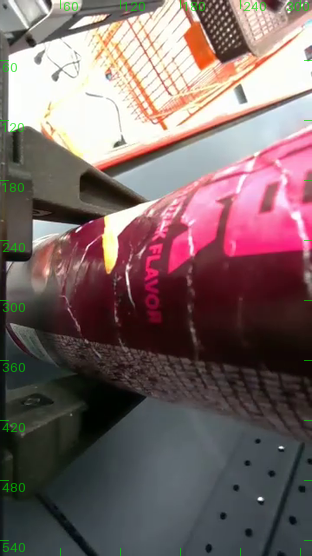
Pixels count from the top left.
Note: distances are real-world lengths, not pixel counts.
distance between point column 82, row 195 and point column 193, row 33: 0.710 metres
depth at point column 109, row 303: 0.068 metres
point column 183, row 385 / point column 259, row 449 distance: 0.281 metres
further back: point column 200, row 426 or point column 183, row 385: Point column 200, row 426
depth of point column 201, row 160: 0.344 metres
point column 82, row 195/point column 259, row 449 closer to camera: Point column 82, row 195
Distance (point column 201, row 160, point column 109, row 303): 0.319 metres
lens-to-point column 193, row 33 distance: 0.599 metres
